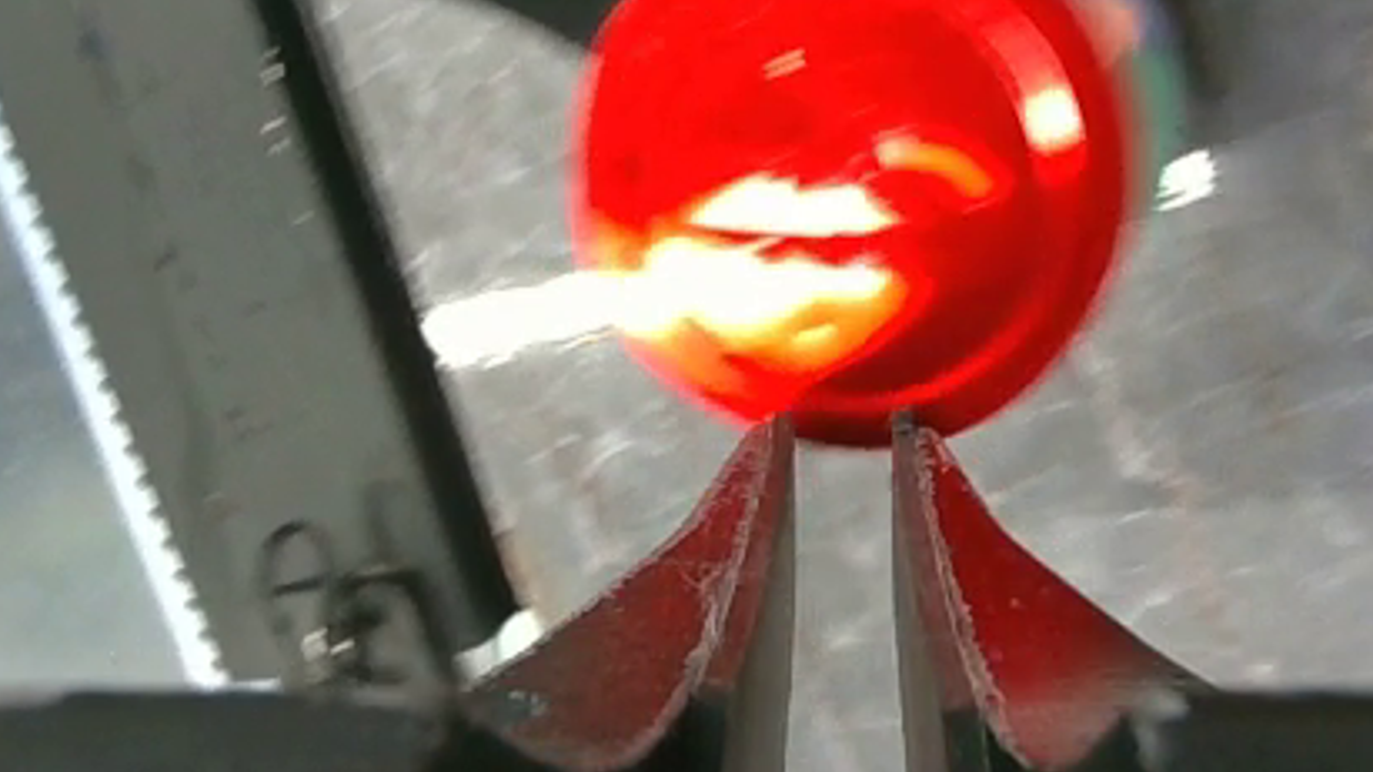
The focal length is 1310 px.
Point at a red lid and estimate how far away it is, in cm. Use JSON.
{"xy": [853, 145], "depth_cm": 14.0}
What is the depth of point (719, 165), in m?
0.14
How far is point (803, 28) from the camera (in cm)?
13.9
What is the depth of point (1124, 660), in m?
0.09
